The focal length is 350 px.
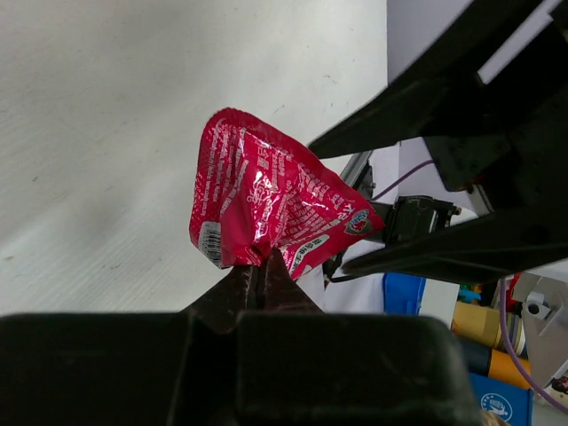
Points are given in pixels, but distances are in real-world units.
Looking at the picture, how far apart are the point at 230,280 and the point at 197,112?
0.557 ft

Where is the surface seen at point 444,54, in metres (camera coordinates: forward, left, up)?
(0.149, -0.072, 0.070)

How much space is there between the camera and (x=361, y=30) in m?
0.468

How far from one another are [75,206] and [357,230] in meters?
0.142

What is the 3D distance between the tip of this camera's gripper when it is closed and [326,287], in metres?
0.414

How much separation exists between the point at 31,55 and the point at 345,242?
0.161m

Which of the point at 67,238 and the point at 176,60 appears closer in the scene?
the point at 67,238

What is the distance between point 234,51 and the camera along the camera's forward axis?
261 millimetres

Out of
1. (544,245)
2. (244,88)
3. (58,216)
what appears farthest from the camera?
(244,88)

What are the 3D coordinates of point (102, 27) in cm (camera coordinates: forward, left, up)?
(17.4, 8.8, 9.5)

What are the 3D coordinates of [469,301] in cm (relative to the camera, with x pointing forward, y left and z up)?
(270.2, -149.9, -66.4)

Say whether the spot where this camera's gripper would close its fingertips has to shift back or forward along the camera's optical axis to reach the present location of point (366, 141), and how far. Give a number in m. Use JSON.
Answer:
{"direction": "forward", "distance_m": 0.040}

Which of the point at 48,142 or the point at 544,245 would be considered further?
the point at 48,142

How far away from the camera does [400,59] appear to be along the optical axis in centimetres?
62.4

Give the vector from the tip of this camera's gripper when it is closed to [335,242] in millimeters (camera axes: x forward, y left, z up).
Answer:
(8, -31, 5)

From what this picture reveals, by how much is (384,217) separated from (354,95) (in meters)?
0.179

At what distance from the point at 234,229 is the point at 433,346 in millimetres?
95

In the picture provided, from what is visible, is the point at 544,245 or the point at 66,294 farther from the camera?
the point at 66,294

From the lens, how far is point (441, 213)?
45.8cm

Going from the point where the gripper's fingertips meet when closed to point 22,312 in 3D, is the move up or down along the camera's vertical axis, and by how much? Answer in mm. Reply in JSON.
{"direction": "down", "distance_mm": 30}

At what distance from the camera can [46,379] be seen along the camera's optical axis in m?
0.030

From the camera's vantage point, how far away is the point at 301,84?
13.98 inches

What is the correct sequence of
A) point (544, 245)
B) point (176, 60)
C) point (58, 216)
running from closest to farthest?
point (544, 245)
point (58, 216)
point (176, 60)

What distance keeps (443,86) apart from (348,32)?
32.1 centimetres

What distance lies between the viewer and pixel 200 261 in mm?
272

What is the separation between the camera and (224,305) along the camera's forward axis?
0.084 metres

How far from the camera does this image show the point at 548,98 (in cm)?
13.6
